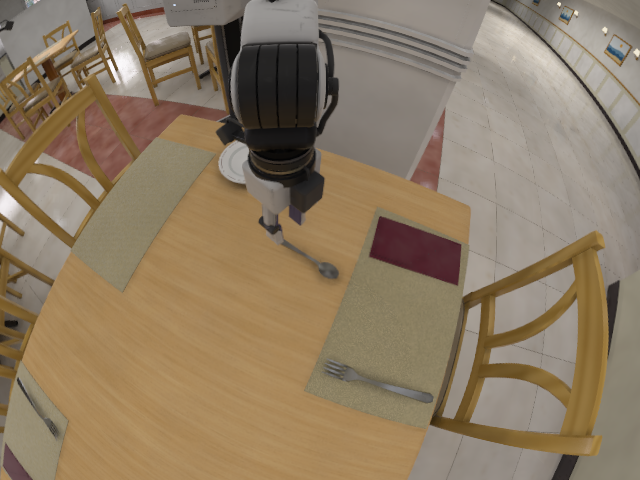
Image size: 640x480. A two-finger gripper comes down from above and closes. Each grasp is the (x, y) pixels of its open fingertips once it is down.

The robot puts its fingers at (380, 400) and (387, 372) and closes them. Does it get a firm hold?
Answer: Yes

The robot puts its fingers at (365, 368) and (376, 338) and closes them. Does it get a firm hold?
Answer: No

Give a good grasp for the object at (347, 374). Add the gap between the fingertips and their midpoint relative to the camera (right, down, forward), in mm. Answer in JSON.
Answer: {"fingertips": [[377, 394], [384, 375]], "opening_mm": 33, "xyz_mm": [94, 224, 371]}

